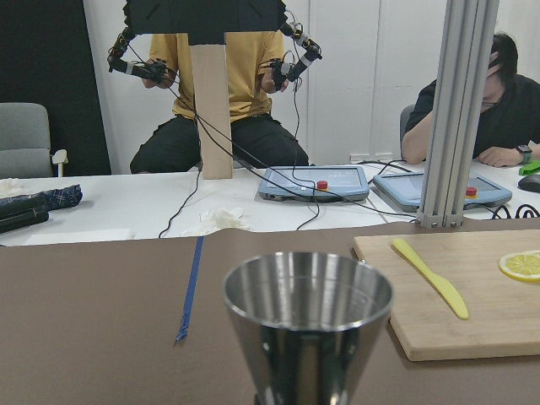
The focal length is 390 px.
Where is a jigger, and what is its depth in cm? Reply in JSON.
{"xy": [308, 311], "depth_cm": 14.4}
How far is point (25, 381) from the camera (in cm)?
37.2
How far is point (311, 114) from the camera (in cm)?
249.7
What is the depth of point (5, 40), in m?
2.020
